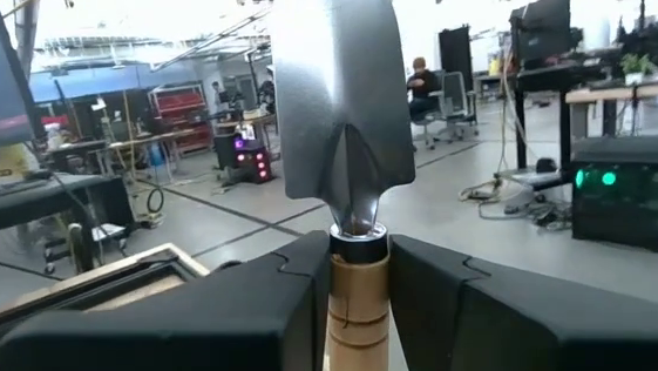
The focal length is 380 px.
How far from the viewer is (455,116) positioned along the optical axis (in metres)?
5.21

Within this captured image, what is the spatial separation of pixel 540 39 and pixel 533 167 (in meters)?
1.03

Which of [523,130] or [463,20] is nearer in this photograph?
[523,130]

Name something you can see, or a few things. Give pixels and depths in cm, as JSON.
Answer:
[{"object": "silver-bladed trowel", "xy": [340, 102], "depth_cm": 9.5}]

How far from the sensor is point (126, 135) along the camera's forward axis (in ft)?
16.46

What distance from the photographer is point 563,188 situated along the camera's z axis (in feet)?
9.75

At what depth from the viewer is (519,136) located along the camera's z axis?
315.1cm

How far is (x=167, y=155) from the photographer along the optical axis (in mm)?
5329

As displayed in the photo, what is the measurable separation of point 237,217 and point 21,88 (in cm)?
309.6

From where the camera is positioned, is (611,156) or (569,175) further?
(569,175)

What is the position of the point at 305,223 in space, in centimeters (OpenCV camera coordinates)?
(-20.1, 32.4, 327.7)

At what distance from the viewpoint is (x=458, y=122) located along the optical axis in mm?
5342

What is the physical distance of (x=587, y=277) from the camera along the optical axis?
1940 mm

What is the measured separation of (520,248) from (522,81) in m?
1.27

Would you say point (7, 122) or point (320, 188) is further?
point (7, 122)

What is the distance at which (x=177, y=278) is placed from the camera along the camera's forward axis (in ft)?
2.04

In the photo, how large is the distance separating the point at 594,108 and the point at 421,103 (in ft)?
8.70

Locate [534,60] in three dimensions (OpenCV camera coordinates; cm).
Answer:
(152.6, -92.9, 286.6)
